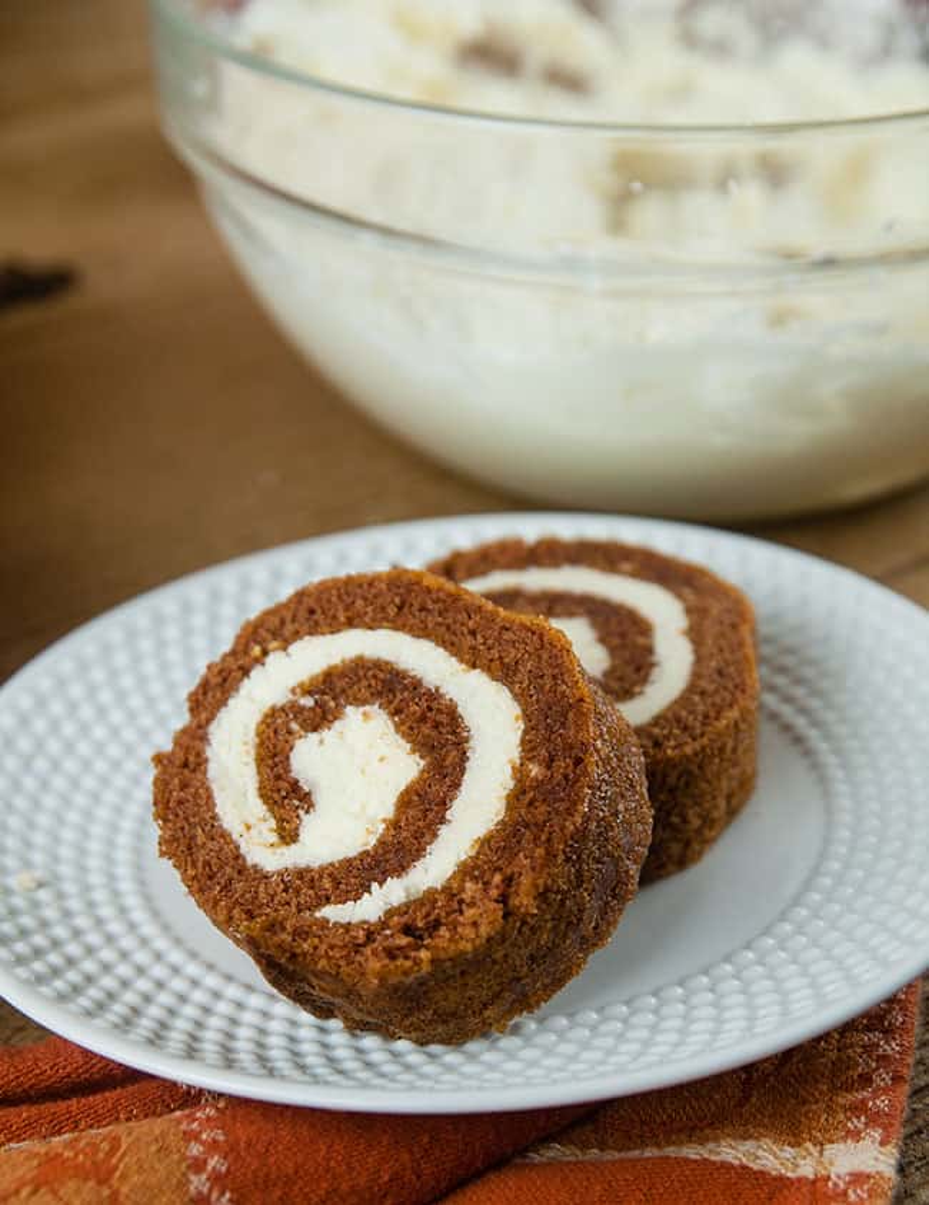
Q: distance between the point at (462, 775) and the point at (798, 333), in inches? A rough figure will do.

5 inches

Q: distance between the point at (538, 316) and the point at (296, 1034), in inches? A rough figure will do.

6 inches

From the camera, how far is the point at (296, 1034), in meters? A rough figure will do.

0.38 meters

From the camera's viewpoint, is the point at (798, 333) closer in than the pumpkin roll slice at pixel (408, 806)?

no

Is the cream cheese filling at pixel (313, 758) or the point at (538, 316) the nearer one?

the cream cheese filling at pixel (313, 758)

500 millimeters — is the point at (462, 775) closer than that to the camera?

yes

